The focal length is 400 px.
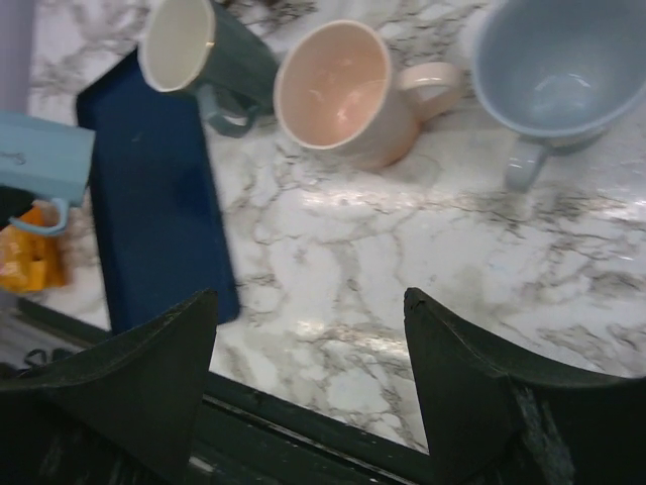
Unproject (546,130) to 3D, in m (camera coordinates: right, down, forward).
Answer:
(0.111, -0.057, 0.197)

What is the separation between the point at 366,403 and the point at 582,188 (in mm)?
236

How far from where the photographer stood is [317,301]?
0.37 meters

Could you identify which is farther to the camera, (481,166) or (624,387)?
(481,166)

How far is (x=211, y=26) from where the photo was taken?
0.944 ft

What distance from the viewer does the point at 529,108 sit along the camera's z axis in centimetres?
27.0

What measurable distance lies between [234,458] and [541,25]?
45.1cm

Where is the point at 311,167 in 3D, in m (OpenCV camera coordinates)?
(-0.014, -0.073, 0.375)

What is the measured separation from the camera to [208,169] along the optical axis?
43.6 centimetres

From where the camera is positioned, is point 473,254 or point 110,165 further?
point 110,165

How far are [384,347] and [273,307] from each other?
119 mm

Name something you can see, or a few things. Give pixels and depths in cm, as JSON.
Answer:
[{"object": "mug", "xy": [42, 158], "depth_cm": 36.6}]

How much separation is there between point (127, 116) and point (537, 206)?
1.622 ft

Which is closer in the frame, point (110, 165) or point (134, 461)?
point (134, 461)

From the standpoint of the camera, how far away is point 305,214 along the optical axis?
0.38 m

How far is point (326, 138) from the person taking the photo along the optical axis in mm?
310

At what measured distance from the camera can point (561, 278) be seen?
27.2 cm

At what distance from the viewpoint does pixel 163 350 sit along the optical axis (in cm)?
9.7
